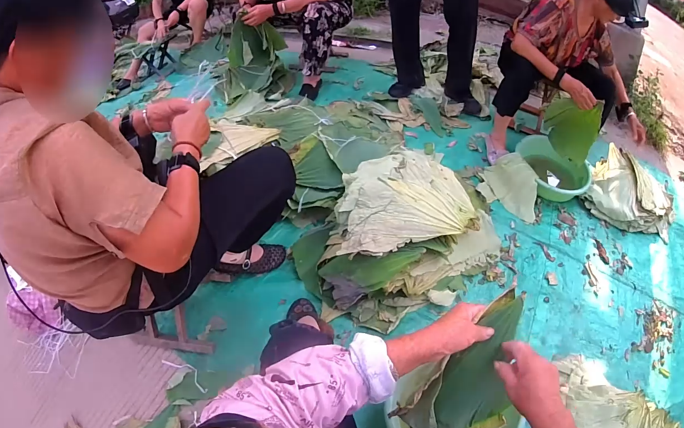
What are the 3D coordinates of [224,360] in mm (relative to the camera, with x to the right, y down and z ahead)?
(-323, 405, 847)

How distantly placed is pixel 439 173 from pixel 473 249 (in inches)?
10.17

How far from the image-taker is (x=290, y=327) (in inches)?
18.98

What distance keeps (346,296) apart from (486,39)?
7.553ft

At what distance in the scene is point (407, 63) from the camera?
1.557 m

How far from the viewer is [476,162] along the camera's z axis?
1337mm

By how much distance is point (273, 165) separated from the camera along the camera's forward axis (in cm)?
77.6

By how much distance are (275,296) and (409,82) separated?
122.8cm

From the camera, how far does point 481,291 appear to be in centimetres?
96.2

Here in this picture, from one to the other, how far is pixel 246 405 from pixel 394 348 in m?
0.189

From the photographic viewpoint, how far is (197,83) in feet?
6.533

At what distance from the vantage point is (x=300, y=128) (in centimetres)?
125.3

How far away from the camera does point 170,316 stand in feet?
3.100

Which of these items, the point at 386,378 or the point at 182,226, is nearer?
the point at 386,378

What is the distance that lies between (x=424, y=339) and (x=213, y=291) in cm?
79.7

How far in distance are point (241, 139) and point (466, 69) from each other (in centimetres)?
113.1

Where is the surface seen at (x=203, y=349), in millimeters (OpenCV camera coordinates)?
(-388, 379, 852)

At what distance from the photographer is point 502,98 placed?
44.36 inches

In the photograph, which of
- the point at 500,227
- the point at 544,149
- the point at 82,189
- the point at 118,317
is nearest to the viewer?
the point at 82,189

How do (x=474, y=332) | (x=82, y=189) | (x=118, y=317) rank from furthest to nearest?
(x=118, y=317) → (x=474, y=332) → (x=82, y=189)

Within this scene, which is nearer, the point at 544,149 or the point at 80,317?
the point at 80,317

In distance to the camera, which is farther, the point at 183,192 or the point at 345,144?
the point at 345,144

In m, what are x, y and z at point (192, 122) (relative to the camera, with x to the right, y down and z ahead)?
(-0.286, -0.182, 0.603)
